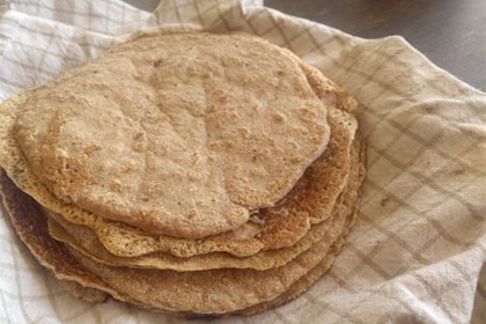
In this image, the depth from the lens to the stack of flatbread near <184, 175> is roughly 51.8cm.
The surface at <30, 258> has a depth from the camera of 52.0cm.
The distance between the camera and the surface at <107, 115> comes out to 54.8cm.
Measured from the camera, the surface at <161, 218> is 49.6cm away.
